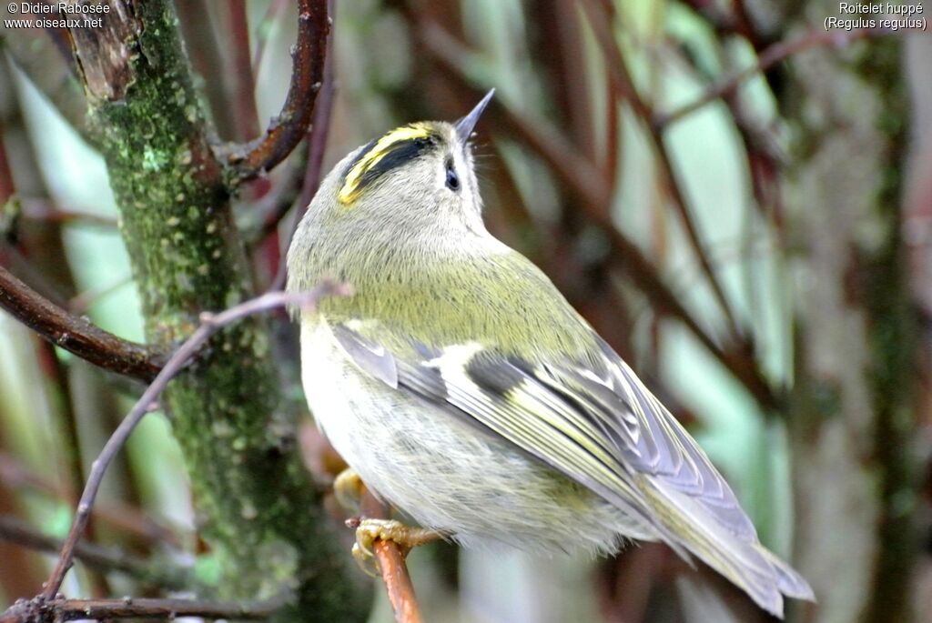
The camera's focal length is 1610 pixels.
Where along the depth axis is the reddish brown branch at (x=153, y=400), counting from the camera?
9 inches
